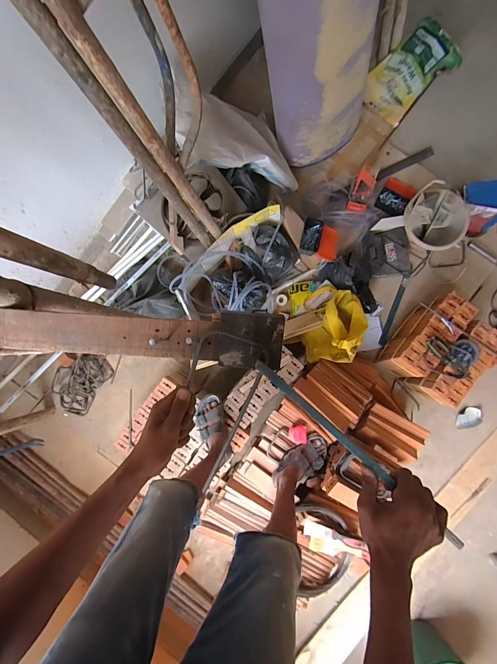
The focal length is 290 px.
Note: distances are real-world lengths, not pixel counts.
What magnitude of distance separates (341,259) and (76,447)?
1.509 m

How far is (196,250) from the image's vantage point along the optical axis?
4.225 ft

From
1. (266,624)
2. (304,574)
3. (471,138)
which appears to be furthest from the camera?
(471,138)

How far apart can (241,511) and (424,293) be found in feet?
4.091

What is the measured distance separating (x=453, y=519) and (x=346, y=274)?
1218mm

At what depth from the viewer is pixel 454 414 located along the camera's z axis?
1.286 m

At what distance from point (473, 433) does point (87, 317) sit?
1.607m

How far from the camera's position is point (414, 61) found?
1.230 metres

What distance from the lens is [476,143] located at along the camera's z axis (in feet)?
4.965

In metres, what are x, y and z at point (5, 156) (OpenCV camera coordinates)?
(-0.695, -0.503, 0.817)

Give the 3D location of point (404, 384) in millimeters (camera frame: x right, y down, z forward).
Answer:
(711, 241, 1301)

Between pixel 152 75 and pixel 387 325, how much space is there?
4.148ft

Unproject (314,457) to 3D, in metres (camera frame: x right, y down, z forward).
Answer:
(0.254, 0.479, 1.091)

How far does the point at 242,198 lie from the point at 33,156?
74.3 centimetres

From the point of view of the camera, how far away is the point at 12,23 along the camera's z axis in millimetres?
672

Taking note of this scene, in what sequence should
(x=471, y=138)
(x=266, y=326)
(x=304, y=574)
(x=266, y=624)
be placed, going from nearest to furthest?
(x=266, y=326) → (x=266, y=624) → (x=304, y=574) → (x=471, y=138)

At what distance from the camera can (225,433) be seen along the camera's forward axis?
1121 mm

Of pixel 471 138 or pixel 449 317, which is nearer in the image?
pixel 449 317

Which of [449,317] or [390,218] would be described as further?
[390,218]

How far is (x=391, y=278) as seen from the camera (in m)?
1.325

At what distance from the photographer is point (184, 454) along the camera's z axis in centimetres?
113.2

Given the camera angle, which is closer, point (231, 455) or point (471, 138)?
point (231, 455)

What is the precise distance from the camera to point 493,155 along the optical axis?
1484 millimetres
